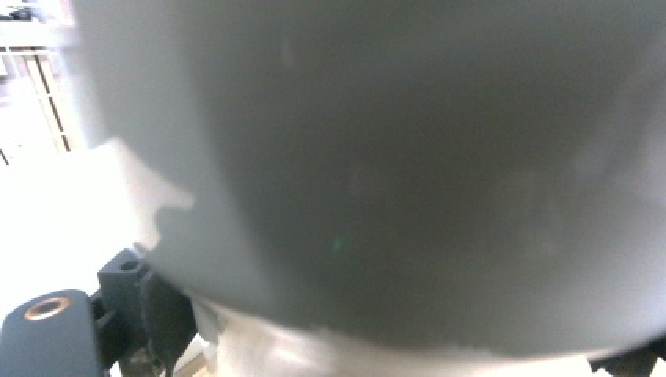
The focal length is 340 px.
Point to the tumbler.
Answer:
(377, 157)

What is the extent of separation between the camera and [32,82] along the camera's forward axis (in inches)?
47.03
